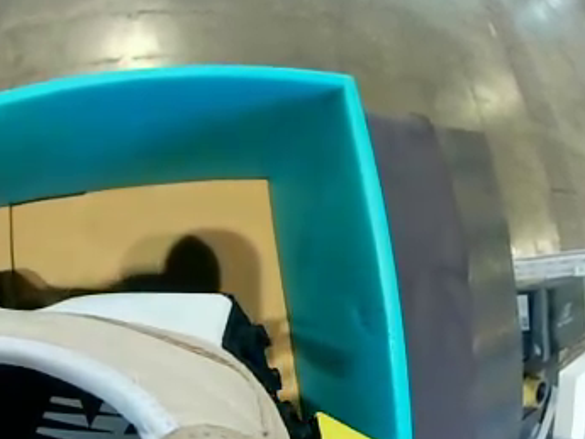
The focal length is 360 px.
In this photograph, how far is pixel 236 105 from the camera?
17.3 cm

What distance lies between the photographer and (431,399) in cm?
31.1

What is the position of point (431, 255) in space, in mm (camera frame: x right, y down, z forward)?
(141, 33, 343)

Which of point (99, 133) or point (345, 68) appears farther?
point (345, 68)

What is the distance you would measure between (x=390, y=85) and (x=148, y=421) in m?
1.62

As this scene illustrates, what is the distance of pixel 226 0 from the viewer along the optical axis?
128.3 cm

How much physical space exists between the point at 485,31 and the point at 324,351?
2.63 meters

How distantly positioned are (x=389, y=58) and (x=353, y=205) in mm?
1595

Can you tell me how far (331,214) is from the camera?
19.4cm

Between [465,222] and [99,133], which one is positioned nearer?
[99,133]

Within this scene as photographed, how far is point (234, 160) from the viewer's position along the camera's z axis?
243 millimetres

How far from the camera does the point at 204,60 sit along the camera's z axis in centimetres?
118.6

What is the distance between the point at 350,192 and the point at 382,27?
172.7 centimetres

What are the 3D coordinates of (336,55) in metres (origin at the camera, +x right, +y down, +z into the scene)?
(0.183, -0.706, 1.399)

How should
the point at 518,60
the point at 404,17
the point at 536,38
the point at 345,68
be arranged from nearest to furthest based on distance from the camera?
the point at 345,68, the point at 404,17, the point at 518,60, the point at 536,38

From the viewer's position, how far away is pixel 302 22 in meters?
1.38

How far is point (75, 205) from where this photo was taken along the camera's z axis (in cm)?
23.3

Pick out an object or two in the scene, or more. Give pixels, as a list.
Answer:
- white-and-beige shoe [180,412]
